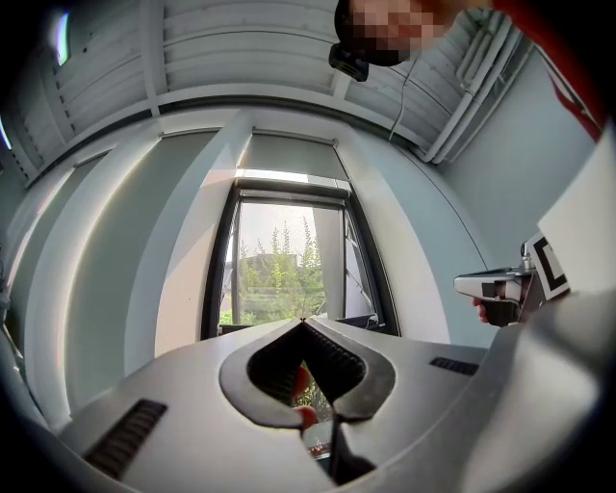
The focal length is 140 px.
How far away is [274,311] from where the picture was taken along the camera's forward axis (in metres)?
0.82

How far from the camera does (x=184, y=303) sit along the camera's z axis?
0.967ft

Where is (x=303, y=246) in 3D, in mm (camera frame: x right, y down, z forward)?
(-15, 5, 913)

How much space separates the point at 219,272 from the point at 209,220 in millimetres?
204

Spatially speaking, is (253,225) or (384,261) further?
(253,225)

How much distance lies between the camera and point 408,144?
1.41 m

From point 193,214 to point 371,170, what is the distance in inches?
33.97

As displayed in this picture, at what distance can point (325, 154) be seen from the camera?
3.510 feet

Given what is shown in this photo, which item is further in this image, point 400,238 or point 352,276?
point 352,276

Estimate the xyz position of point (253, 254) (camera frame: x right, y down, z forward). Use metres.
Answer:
(-0.307, 0.050, 0.824)

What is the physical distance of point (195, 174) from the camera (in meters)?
0.38

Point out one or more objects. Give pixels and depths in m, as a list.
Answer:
- pale grey panel (295, 154): 0.962 m

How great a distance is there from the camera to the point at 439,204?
2.423ft

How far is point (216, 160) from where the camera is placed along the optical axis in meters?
0.44

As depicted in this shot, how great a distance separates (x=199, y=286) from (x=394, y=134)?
2.21 m

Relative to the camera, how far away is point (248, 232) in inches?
32.69

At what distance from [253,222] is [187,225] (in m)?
0.54

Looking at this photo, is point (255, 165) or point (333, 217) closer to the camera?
point (255, 165)
